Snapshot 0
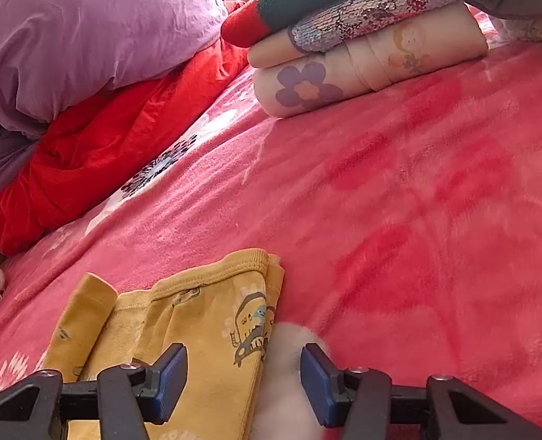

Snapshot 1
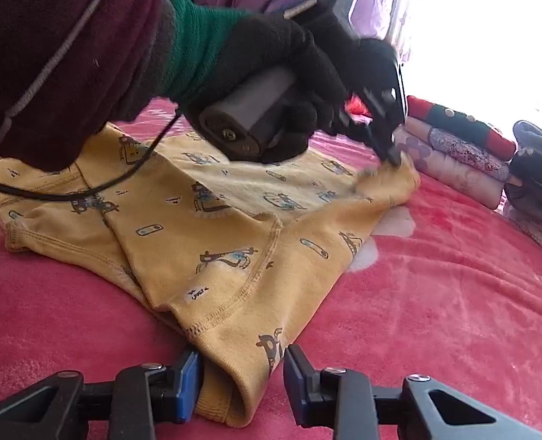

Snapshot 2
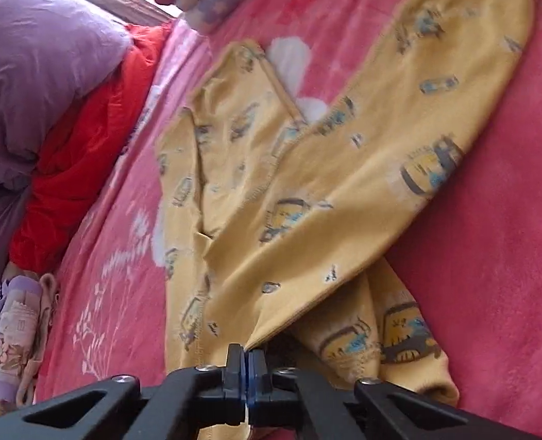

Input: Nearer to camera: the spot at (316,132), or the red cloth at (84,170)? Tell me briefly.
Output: Going with the spot at (316,132).
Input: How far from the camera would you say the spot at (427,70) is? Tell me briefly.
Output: 169 millimetres from the camera.
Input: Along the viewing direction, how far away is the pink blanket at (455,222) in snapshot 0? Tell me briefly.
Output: Close to 151 millimetres.
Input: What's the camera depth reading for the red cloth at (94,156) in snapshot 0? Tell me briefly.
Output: 494 millimetres, roughly.
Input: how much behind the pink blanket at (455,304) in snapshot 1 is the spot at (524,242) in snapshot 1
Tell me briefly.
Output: 179 millimetres farther.
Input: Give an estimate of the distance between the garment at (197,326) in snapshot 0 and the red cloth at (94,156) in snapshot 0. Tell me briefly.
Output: Roughly 404 millimetres.
